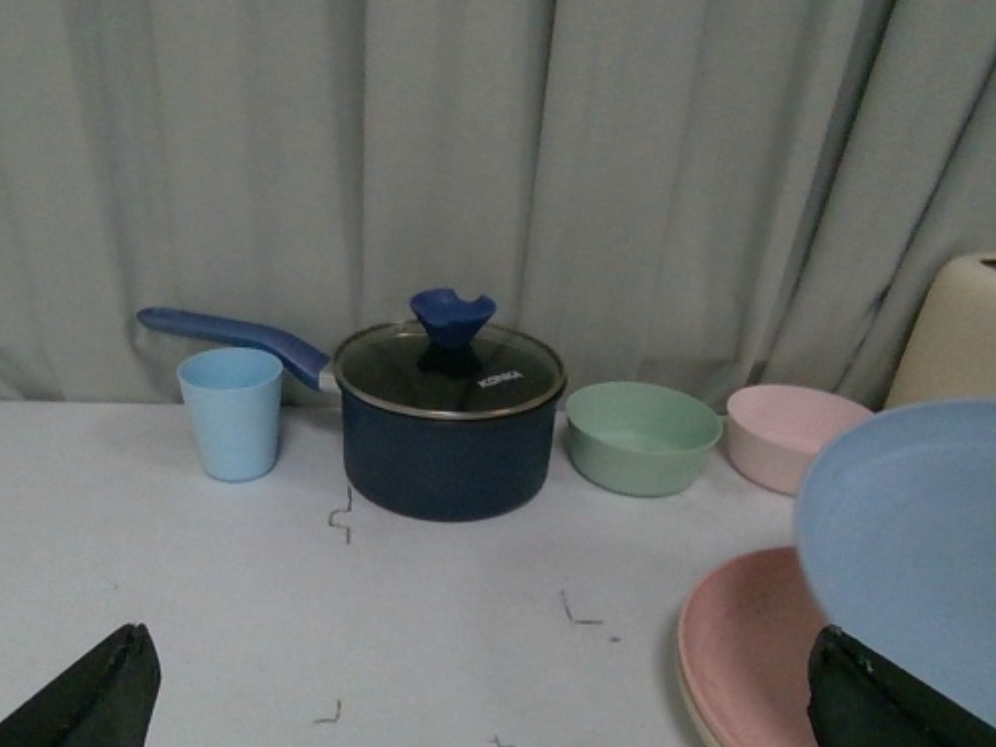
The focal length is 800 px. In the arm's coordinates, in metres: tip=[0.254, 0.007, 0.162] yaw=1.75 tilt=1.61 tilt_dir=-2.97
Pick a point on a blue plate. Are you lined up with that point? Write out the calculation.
Blue plate: at (918, 503)
Going straight down, the gripper lands: below the picture
Offset right in the picture ≈ 0.251 m
Offset up in the picture ≈ 0.248 m
Picture right, in the arm's axes = (cos(yaw), sin(yaw)) = (cos(1.75), sin(1.75)) = (-0.178, 0.984)
Picture up, in the arm's axes = (-sin(yaw), cos(yaw)) = (-0.984, -0.178)
Move = offset right · picture right + offset up · picture up = 0.251 · (-0.178, 0.984) + 0.248 · (-0.984, -0.178) = (-0.289, 0.203) m
New position = tip + move = (0.254, 0.007) + (-0.289, 0.203) = (-0.035, 0.210) m
Length of the move = √((-0.289)² + 0.203²) = 0.353 m
Lined up (within 0.02 m)? 0.353 ≥ 0.02, so no
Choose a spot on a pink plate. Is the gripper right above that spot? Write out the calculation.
Pink plate: at (752, 621)
Going straight down, the gripper lands: below the picture
Offset right in the picture ≈ 0.212 m
Offset up in the picture ≈ 0.288 m
Picture right, in the arm's axes = (cos(yaw), sin(yaw)) = (cos(1.75), sin(1.75)) = (-0.178, 0.984)
Picture up, in the arm's axes = (-sin(yaw), cos(yaw)) = (-0.984, -0.178)
Move = offset right · picture right + offset up · picture up = 0.212 · (-0.178, 0.984) + 0.288 · (-0.984, -0.178) = (-0.321, 0.157) m
New position = tip + move = (0.254, 0.007) + (-0.321, 0.157) = (-0.067, 0.164) m
Length of the move = √((-0.321)² + 0.157²) = 0.357 m
Lined up (within 0.02 m)? 0.357 ≥ 0.02, so no
